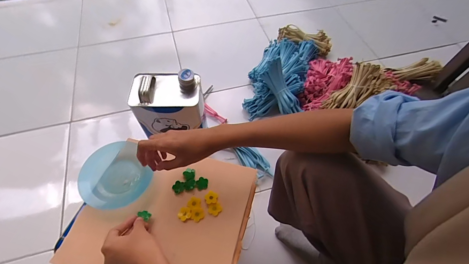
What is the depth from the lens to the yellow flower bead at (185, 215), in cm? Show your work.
Edge pixels: (184, 206), (184, 221)
Physical span across the line of sight: about 2.7 cm
Span in pixels = 221 - 206 = 15 px
Focal length: about 240 px
Depth = focal length * physical span / span in pixels = 240 * 2.7 / 15 = 43.2 cm
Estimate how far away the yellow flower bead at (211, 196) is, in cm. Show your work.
Edge pixels: (209, 190), (209, 204)
Physical span across the line of sight: about 2.5 cm
Span in pixels = 204 - 190 = 14 px
Depth = focal length * physical span / span in pixels = 240 * 2.5 / 14 = 42.9 cm
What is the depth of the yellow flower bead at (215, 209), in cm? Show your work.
Edge pixels: (207, 209), (222, 209)
Physical span across the line of sight: about 2.6 cm
Span in pixels = 222 - 207 = 15 px
Depth = focal length * physical span / span in pixels = 240 * 2.6 / 15 = 41.6 cm
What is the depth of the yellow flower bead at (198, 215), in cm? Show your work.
Edge pixels: (196, 206), (196, 222)
Physical span across the line of sight: about 2.8 cm
Span in pixels = 222 - 206 = 16 px
Depth = focal length * physical span / span in pixels = 240 * 2.8 / 16 = 42.0 cm
